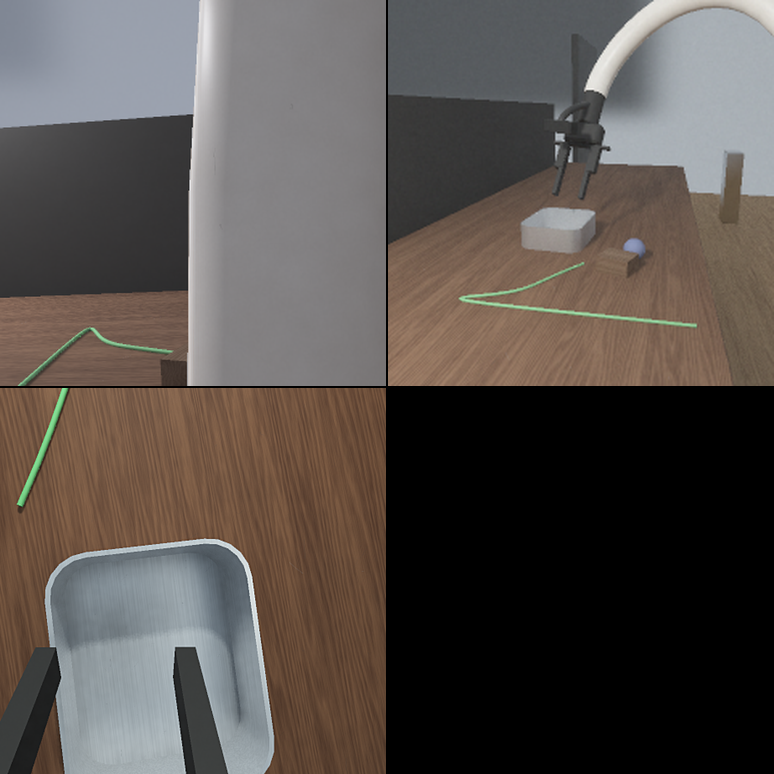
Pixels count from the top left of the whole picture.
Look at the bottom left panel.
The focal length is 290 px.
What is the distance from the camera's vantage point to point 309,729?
0.252 meters

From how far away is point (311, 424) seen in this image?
0.864 ft

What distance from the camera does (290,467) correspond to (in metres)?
0.257

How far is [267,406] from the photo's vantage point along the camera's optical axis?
25.4 centimetres

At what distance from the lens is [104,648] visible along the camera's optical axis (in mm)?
210

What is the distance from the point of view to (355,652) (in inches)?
10.43

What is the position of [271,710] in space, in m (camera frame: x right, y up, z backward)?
(0.059, -0.102, -0.245)

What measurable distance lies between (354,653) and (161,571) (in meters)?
0.173

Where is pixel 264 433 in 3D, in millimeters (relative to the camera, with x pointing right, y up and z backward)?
(55, 121, -252)

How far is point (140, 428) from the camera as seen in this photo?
226mm

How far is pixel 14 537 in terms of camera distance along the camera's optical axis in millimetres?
199

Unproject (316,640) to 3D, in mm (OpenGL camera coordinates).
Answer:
(96, -48, -257)

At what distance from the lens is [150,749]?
0.216 m

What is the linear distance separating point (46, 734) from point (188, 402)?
0.926 ft
